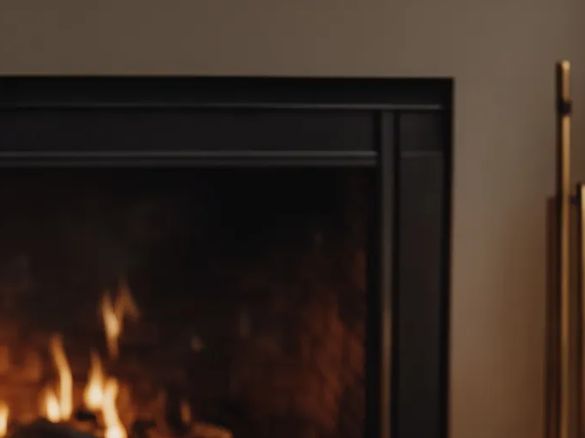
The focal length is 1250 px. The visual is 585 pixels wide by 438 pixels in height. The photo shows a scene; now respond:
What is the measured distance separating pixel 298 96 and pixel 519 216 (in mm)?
437

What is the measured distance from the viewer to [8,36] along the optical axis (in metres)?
2.12

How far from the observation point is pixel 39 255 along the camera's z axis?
2418 mm

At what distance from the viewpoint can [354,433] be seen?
2.38 metres

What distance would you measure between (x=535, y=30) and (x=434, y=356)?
59cm

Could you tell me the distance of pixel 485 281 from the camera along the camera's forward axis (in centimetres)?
225

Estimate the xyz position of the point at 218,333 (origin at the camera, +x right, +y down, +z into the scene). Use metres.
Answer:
(-0.15, 0.23, 2.49)

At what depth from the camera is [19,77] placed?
215 centimetres

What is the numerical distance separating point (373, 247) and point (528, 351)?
32 cm

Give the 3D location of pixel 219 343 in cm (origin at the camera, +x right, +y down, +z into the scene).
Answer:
(-14, 25, 249)

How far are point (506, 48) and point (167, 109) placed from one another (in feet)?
1.94

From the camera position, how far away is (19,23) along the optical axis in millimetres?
2127

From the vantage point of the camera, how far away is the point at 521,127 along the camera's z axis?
7.43 ft

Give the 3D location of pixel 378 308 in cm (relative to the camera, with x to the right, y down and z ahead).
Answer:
(15, 16, 228)

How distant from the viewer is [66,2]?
84.2 inches

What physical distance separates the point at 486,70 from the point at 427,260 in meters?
0.34

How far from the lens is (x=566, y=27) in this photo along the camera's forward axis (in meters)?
2.28

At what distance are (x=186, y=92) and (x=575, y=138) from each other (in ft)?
2.23
